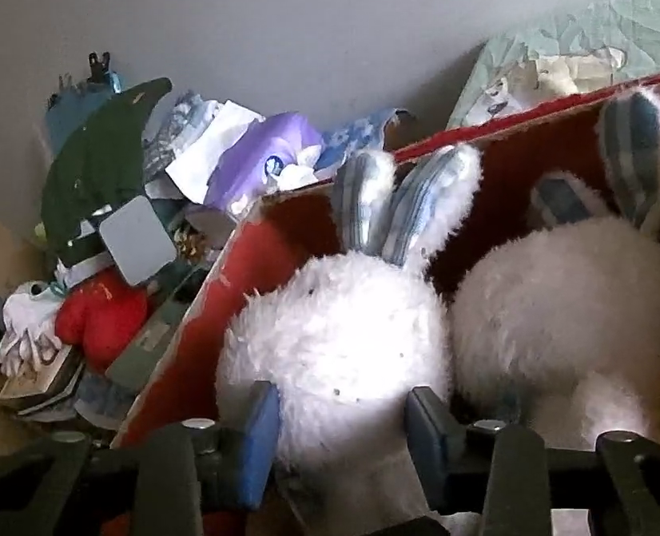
distance the white plush rabbit seen at x=335, y=341 and the red cardboard box seen at x=200, y=341
I need it in inches. Return JSON.
Answer: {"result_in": 4.8}
distance the surface at x=322, y=412 and the surface at x=235, y=201
I need it in inches. Return JSON.
Answer: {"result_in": 18.0}
distance the surface at x=463, y=405 and the surface at x=658, y=93
I need it in inches. Return JSON.
Answer: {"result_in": 4.5}
distance the surface at x=177, y=95 and the surface at x=413, y=37
I need it in inches. Return JSON.
Answer: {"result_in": 11.8}
Which object, the white plush rabbit seen at x=335, y=341 or the red cardboard box seen at x=200, y=341, has more distance to the camera? Return JSON.
Answer: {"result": "red cardboard box"}
Quick one: depth of the surface at x=235, y=201? I need it in inches. Return JSON.
Answer: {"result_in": 23.0}
